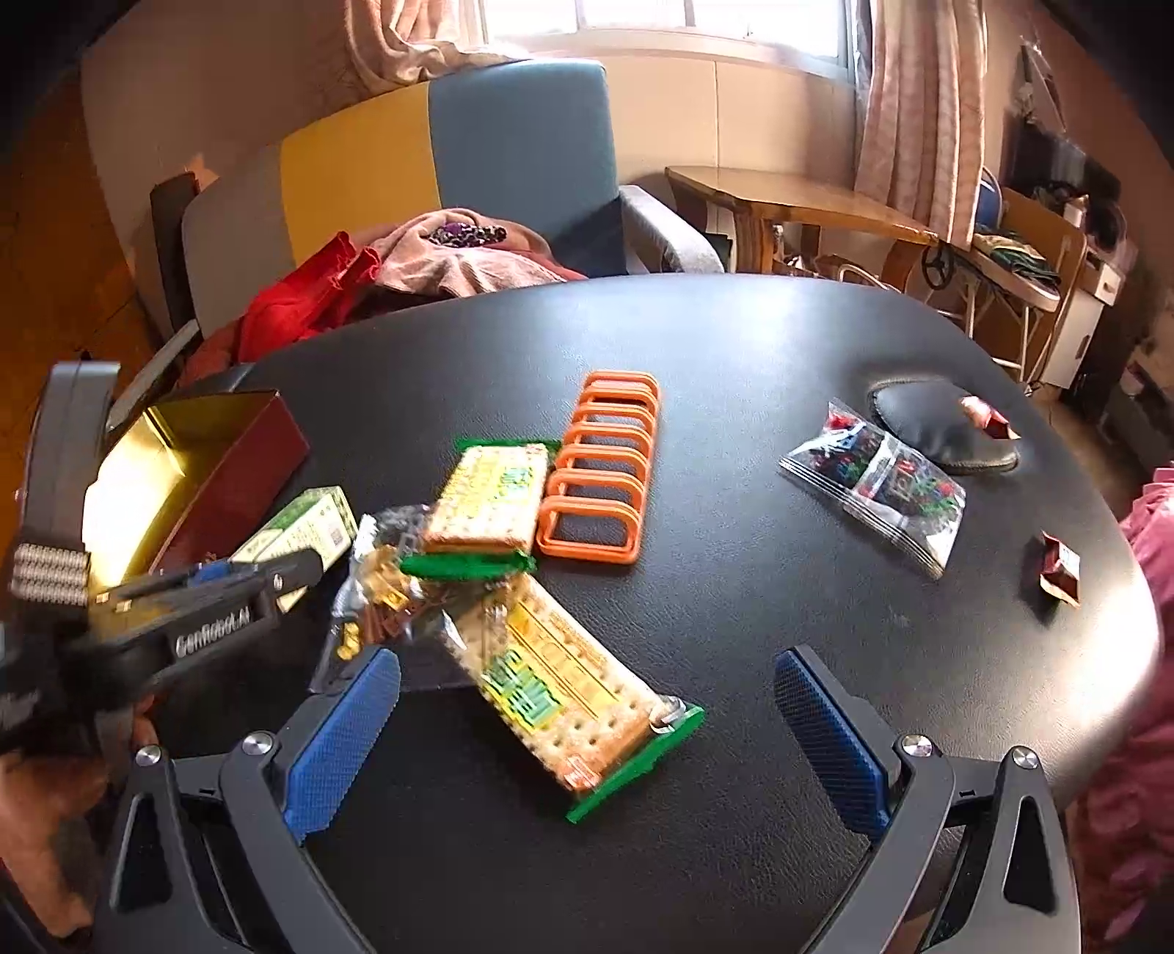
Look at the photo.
The orange plastic rack at <629, 395> is the target. Which way does the packet at <878, 478> have to move in the image to reach it, right or left?
Left.
Is the width of the orange plastic rack at <629, 395> under 6.4 centimetres?
Yes.
